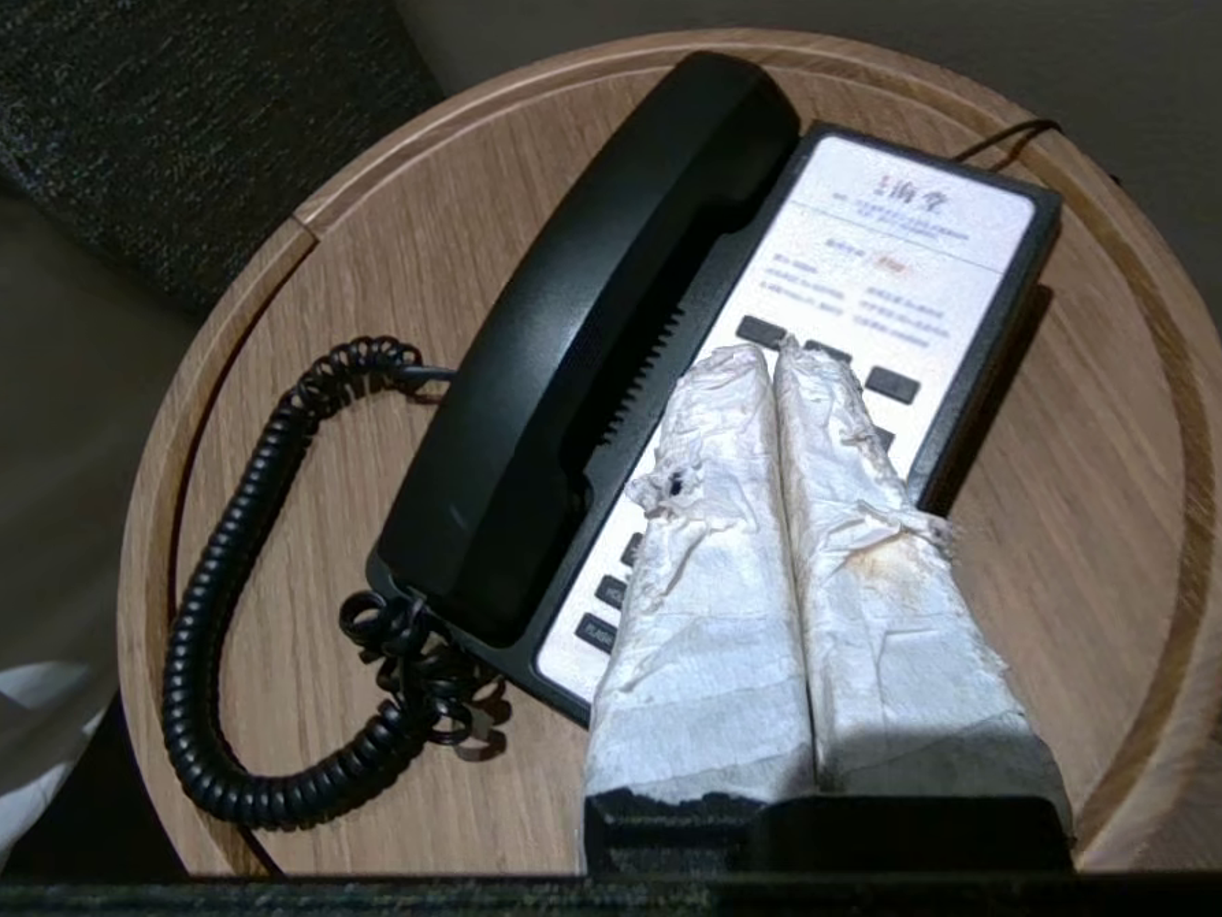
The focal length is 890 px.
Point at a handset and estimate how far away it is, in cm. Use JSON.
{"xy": [486, 515], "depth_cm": 24.4}
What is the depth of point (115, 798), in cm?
56.5
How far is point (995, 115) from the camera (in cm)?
35.1
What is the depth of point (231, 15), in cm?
51.1
